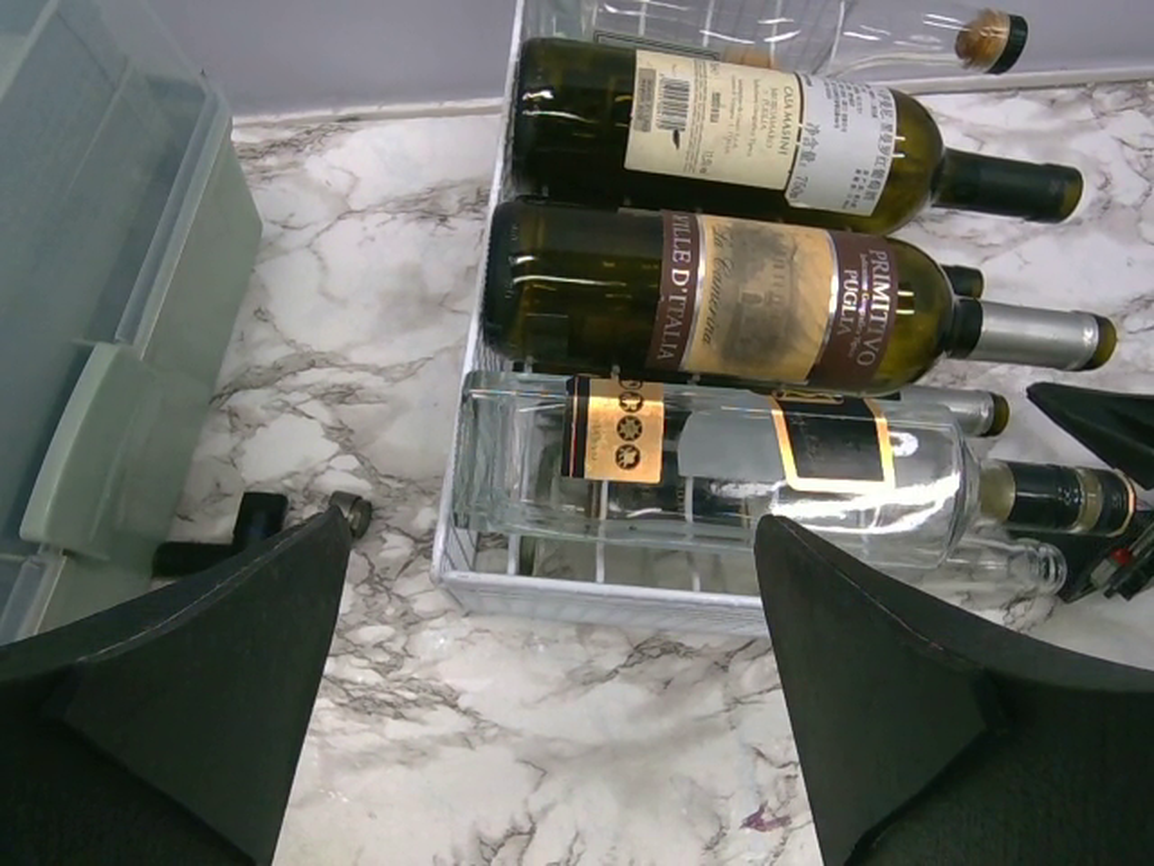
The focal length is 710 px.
[request] If a horizontal line swept down the image from its top edge, which would it touch first, the brown label at (868, 266) or the wine bottle at (655, 130)?
[reply] the wine bottle
[request] Would pushing the white label at (839, 172) to the right, as seen from the camera, move it toward the wine bottle at (655, 130)?
[reply] no
[request] If the white label at (839, 172) slid into the wine bottle at (655, 130), which way would the wine bottle at (655, 130) get knocked from the camera's view, left or right?
[reply] left
[request] A scanner reads this picture one horizontal line at a time, beginning with the top line. Which of the wine bottle at (655, 130) or the brown label at (868, 266) does it reach first?
[reply] the wine bottle
[request] If a curtain were drawn across the photo starting from the right edge, would the brown label at (868, 266) be hidden before the centre is?
[reply] yes
[request] Would turning the camera to the left make the brown label at (868, 266) drift toward the edge of the frame?
[reply] yes
